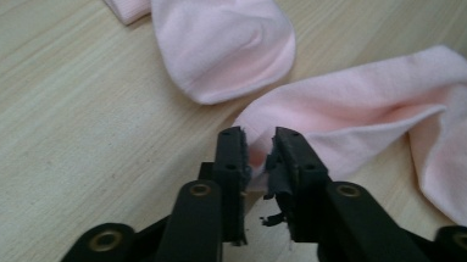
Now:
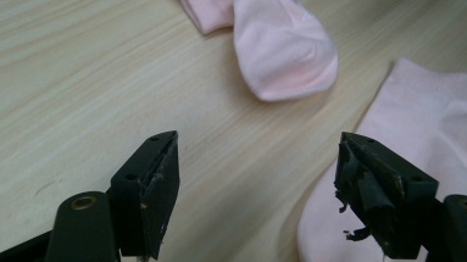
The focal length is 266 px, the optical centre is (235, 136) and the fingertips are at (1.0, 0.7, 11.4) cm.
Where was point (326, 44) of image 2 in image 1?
[277, 22]
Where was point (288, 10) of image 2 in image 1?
out of view
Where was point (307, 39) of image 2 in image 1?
[253, 19]
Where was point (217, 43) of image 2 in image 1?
[145, 34]
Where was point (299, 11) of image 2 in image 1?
out of view
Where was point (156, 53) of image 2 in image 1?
[65, 55]
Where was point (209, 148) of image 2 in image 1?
[143, 171]
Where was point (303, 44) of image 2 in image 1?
[244, 27]
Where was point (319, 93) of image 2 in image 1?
[273, 85]
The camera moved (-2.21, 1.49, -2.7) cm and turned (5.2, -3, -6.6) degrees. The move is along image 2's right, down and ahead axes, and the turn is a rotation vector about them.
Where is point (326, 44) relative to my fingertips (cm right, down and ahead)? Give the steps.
In image 1: (277, 22)
Lens distortion: small
Corrected for the turn = (277, 22) rotated by (-5.2, 3, 6.6) degrees = (301, 55)
Shift in x = 301 - 326 = -25 px
Pixels from centre = 301 - 235 = 66 px
Depth = (focal length × move right - pixels from centre × move ahead) / shift = (266 × (-2.21) - 66 × (-2.7)) / (-25) = (-587.86 - (-178.2)) / (-25) = -409.66 / (-25) = 16.4 cm
Right of the camera = (x - centre x) × depth / focal length = (326 - 235) × 16.4 / 266 = 5.6 cm
Down from the camera = (y - centre y) × depth / focal length = (44 - 136) × 16.4 / 266 = -5.7 cm
Offset = (right, down, depth) - fingertips = (5.6, -5.7, 16.4) - (1.0, 0.7, 11.4) = (4.6, -6.4, 5.0) cm
Would the fingertips close on that exact spot? no
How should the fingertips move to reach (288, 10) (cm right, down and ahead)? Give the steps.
In image 1: out of view, so can't triangulate
Depth by eye ≈ 16.5 cm
Right of the camera = (x - centre x) × depth / focal length = (288 - 235) × 16.5 / 266 = 3.3 cm
Down from the camera = (y - centre y) × depth / focal length = (10 - 136) × 16.5 / 266 = -7.8 cm
Offset = (right, down, depth) - fingertips = (3.3, -7.8, 16.5) - (1.0, 0.7, 11.4) = (2.3, -8.5, 5.1) cm
Would the fingertips close on that exact spot? no
